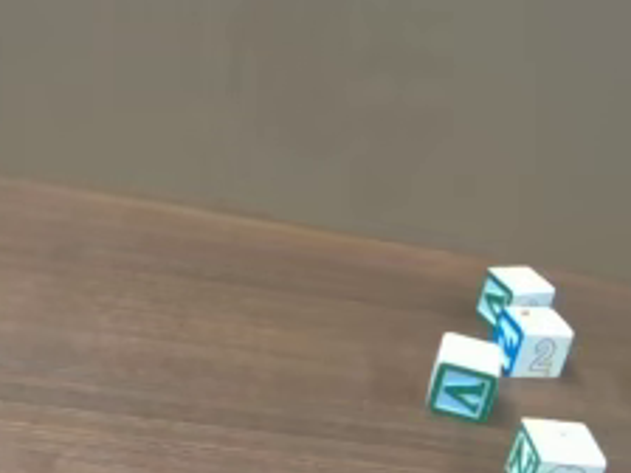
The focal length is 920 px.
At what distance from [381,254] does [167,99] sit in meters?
0.17

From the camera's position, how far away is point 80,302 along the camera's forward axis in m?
0.48

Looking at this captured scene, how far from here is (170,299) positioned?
1.652 ft

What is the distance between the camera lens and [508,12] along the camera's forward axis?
0.57m

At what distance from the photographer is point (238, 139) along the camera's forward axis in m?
0.61

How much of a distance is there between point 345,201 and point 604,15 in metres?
0.20

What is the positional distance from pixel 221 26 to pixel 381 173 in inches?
5.51

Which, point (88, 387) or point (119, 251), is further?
point (119, 251)

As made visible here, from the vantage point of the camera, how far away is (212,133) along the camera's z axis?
60.7 centimetres

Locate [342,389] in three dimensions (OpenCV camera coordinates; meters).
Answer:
(0.013, 0.076, 0.451)

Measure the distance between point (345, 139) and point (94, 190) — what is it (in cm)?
17.2

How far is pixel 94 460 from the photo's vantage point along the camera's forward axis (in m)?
0.37

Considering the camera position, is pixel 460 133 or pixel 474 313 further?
pixel 460 133

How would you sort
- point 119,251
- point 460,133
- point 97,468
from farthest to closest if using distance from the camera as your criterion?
point 460,133, point 119,251, point 97,468

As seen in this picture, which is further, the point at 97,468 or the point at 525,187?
the point at 525,187

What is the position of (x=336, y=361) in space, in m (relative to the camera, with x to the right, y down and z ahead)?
(0.011, 0.066, 0.475)

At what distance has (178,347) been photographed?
459 mm

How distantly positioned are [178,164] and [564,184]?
0.26 meters

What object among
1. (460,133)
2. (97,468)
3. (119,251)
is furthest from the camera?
(460,133)

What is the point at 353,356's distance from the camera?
0.48 meters

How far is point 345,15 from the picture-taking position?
1.890 feet

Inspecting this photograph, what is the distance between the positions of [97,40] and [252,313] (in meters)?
0.21

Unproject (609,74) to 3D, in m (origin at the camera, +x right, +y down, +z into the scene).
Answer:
(0.182, -0.100, 0.587)
